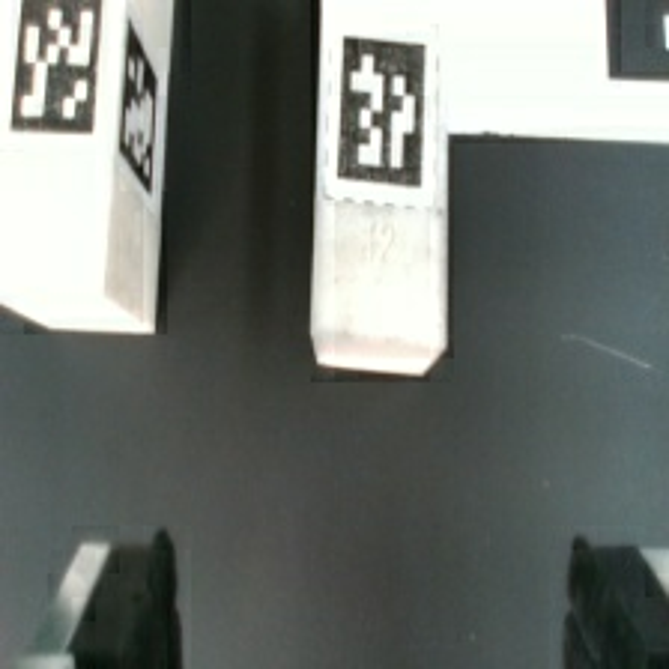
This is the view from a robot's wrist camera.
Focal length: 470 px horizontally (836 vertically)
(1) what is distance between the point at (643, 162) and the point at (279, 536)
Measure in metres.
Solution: about 0.123 m
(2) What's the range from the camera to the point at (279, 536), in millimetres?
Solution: about 131 mm
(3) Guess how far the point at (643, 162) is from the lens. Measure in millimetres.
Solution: about 141 mm
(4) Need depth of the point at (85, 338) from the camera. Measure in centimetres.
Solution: about 13.7 cm
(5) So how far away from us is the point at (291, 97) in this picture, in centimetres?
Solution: about 14.3 cm
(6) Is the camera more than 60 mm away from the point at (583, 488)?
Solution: yes
